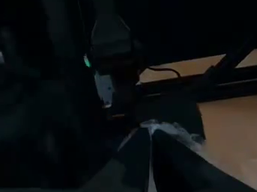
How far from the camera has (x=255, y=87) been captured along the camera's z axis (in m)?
0.44

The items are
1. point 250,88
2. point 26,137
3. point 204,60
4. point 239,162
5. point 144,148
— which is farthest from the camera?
point 204,60

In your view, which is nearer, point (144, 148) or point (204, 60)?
point (144, 148)

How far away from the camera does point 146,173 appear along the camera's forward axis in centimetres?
6.6

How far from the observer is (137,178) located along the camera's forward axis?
6.2 cm

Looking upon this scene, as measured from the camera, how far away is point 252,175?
0.31 m

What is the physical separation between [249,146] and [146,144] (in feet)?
1.05

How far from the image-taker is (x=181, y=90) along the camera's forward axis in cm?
46.5

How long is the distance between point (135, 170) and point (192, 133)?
0.07 meters

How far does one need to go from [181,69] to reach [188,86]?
8.9 cm

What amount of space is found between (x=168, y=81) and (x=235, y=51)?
0.457 feet

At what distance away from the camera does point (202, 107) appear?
17.63 inches

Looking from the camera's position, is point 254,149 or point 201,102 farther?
point 201,102

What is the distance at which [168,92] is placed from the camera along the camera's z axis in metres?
0.47

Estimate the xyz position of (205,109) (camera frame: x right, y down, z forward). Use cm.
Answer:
(14.0, 2.4, 44.1)

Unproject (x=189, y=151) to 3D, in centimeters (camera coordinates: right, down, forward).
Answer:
(2.0, 1.8, 8.1)

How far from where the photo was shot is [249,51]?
1.334 feet
